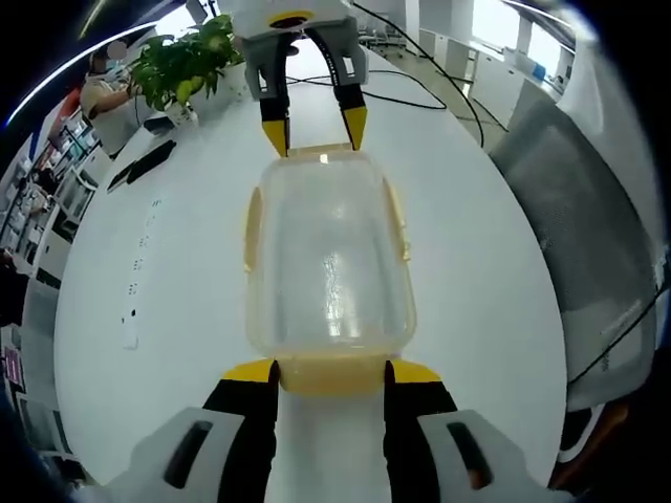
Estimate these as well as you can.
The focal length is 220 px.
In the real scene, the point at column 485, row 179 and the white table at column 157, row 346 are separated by 50.8 cm, point to point.
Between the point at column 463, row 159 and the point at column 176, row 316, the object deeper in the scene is the point at column 463, row 159.
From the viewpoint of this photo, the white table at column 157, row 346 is 19.8 cm away.
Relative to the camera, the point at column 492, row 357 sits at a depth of 16.3 cm.
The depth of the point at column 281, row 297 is 19.4 cm.
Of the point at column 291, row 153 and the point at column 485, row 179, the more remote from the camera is the point at column 485, row 179.
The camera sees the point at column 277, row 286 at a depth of 19.7 cm.
